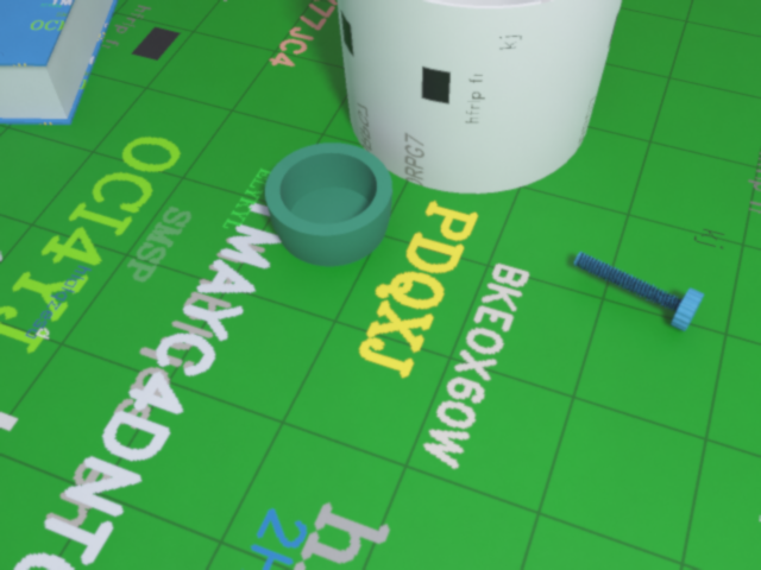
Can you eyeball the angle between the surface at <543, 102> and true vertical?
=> 2 degrees
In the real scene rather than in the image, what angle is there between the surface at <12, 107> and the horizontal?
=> 90 degrees
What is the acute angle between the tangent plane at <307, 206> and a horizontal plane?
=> 0 degrees
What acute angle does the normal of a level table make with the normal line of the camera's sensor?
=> 37 degrees
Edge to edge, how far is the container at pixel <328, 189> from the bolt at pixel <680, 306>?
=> 5.8 cm
